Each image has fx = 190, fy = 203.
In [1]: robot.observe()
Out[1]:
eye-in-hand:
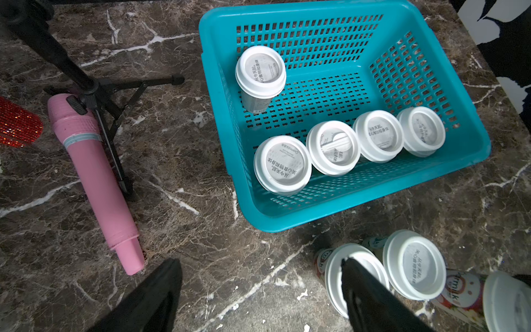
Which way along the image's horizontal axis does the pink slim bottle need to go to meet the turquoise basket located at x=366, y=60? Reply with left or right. right
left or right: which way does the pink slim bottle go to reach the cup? right
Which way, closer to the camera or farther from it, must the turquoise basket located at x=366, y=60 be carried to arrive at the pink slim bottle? closer
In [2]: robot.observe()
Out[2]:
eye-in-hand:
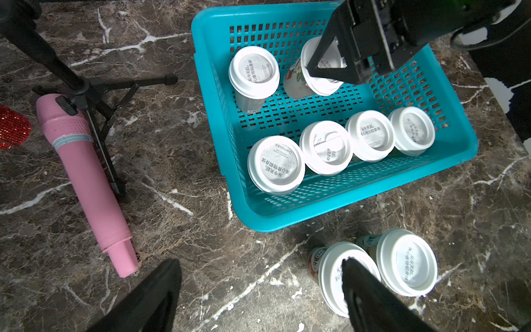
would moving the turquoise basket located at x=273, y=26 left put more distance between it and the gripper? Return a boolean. false
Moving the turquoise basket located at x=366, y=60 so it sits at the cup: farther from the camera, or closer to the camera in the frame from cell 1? closer
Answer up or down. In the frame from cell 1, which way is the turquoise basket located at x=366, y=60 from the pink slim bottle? up
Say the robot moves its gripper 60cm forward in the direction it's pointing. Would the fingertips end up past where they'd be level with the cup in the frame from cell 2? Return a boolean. true
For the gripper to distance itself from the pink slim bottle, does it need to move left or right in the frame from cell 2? right
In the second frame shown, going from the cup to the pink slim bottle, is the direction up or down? down
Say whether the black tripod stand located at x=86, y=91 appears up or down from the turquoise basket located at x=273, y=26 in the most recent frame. down
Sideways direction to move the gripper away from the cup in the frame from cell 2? right
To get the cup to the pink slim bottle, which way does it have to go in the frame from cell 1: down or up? down
